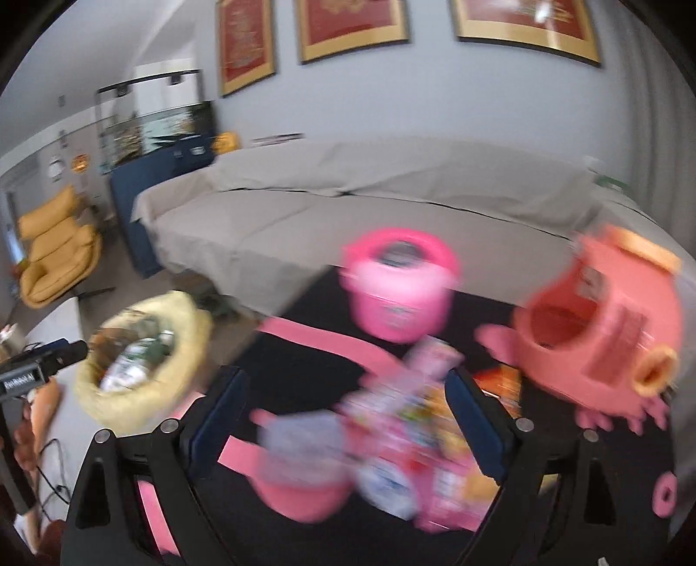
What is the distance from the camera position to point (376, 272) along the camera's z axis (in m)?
0.268

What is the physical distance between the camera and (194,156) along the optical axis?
1.519 metres

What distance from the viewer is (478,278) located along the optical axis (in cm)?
53.4

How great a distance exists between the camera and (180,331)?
1.037ft

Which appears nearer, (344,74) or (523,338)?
(523,338)

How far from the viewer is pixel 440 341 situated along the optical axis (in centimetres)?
25.5

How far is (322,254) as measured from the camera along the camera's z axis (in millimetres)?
702

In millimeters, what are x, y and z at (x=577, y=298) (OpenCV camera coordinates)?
(298, 4, 250)

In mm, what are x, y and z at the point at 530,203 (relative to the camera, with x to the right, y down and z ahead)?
(654, -328, 744)

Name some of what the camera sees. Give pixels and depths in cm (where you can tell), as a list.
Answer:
- pink toy pot [398, 291]: 25.4 cm
- yellow bag [143, 383]: 23.4 cm
- coral toy [604, 331]
- grey covered sofa [369, 205]: 98.2 cm

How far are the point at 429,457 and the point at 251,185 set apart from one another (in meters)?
1.697

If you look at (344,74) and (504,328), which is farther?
(344,74)

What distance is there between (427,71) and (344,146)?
560 mm

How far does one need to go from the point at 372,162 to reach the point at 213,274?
2.693ft

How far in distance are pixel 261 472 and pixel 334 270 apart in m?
0.326

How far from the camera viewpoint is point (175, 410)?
0.243m

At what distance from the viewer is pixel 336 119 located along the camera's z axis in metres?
1.256

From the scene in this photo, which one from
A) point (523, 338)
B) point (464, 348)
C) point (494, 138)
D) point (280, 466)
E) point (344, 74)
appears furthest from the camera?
point (344, 74)
